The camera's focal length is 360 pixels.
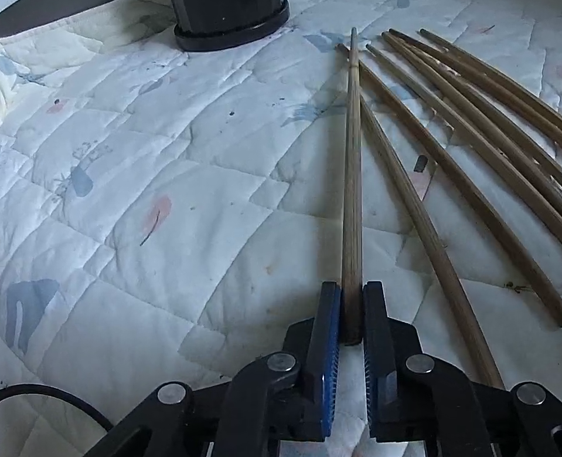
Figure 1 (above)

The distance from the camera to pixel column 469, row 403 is 5.9 centimeters.
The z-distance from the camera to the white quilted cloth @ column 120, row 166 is 20.8 centimeters.
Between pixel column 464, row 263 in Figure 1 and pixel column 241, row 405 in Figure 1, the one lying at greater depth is pixel column 464, row 263 in Figure 1.
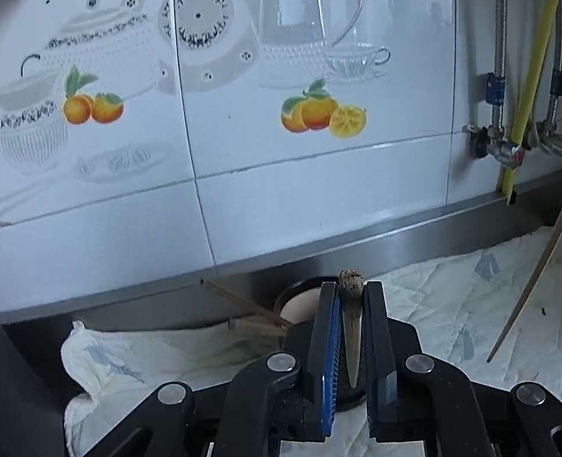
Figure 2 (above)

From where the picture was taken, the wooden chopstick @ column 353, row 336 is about 12.6 centimeters away.
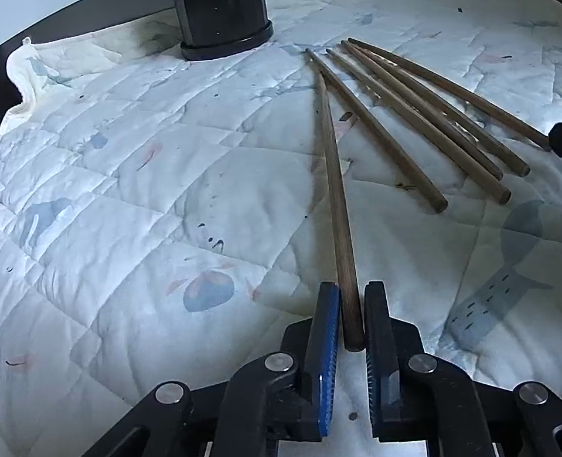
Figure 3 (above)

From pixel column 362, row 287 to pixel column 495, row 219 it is 7.0 centimeters.
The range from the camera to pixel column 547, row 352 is 10.0 centimeters.
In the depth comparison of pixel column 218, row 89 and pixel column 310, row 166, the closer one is pixel column 310, row 166.
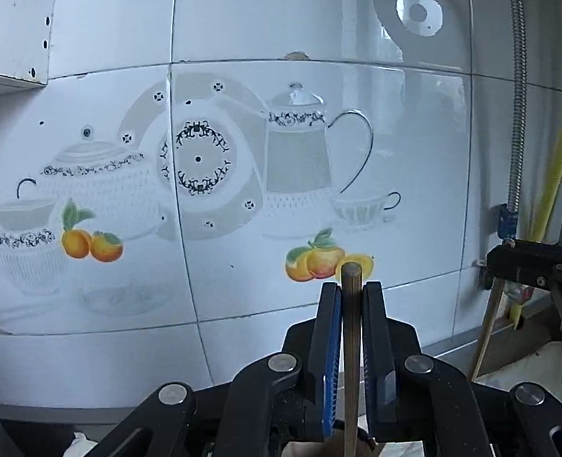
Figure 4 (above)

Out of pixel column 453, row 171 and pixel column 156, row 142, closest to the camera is pixel column 156, row 142.
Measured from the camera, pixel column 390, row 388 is 6.9 centimeters away.
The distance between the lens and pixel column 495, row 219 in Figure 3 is 14.2 centimeters.
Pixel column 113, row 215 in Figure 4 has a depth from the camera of 31.1 centimeters.
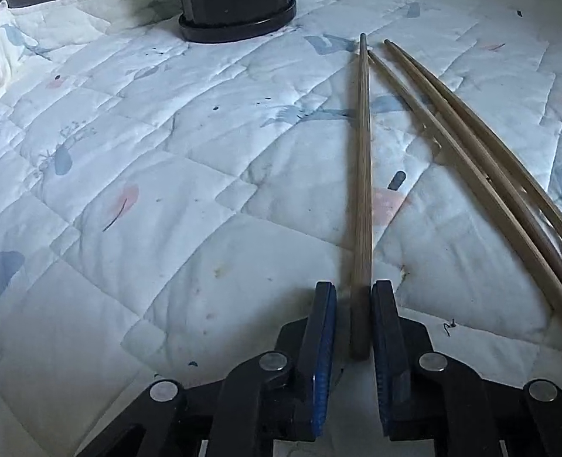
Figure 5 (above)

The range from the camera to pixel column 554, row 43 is 23.6 centimeters.
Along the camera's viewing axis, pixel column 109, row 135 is 21.0 centimeters out.
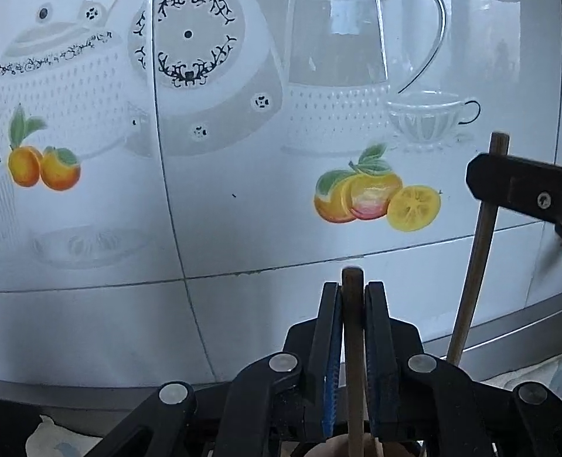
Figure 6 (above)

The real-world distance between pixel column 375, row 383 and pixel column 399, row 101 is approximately 19.9 centimeters.
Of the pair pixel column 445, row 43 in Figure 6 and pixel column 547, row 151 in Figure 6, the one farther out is pixel column 547, row 151 in Figure 6.
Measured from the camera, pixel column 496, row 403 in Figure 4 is 6.0 centimeters away.
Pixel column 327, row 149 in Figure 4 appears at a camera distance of 33.9 centimeters.
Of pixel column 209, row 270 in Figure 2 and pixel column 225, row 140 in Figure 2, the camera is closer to pixel column 225, row 140 in Figure 2.
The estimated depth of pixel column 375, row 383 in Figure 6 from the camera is 7.5 centimeters.
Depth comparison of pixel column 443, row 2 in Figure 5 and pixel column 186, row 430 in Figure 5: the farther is pixel column 443, row 2 in Figure 5.
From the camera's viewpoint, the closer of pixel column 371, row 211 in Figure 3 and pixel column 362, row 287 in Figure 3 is pixel column 362, row 287 in Figure 3.
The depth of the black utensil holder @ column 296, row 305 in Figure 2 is 37.8 centimeters.
